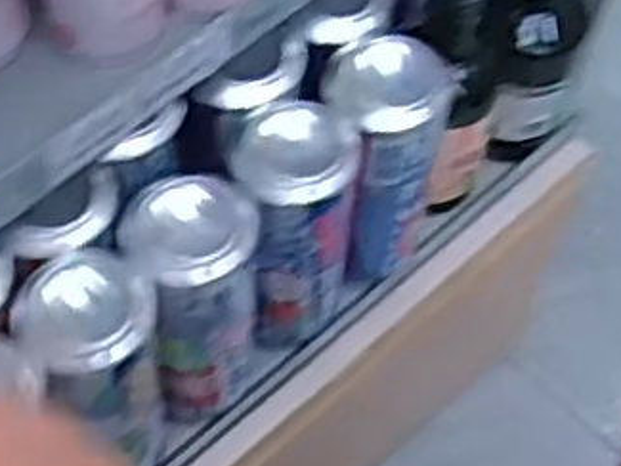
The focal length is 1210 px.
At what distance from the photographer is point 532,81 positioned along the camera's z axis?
0.790 metres

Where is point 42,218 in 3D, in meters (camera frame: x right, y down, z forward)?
(-0.132, -0.007, 0.589)

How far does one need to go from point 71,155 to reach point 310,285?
0.568ft

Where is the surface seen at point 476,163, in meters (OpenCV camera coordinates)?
(0.106, -0.045, 0.792)

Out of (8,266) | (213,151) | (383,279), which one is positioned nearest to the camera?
(8,266)

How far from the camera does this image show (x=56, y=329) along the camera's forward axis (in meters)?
0.548

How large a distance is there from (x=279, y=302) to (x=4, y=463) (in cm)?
36.2

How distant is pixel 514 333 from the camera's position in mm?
1086

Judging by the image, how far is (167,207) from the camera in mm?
584

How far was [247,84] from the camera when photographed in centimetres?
65.3

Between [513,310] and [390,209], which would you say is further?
[513,310]

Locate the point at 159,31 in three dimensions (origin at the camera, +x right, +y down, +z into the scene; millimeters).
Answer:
(-76, -101, 603)

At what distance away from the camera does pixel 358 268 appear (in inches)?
29.46

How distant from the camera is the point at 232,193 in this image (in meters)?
0.612

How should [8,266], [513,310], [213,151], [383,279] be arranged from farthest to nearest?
[513,310] > [383,279] > [213,151] > [8,266]

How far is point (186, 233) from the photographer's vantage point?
57.0 centimetres

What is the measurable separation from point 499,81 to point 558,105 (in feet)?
0.276

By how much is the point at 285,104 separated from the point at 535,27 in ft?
0.718

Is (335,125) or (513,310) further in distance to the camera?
(513,310)

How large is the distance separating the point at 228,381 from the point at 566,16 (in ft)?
1.025

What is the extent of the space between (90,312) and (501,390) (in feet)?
2.017

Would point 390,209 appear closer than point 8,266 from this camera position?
No

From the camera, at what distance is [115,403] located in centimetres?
58.6
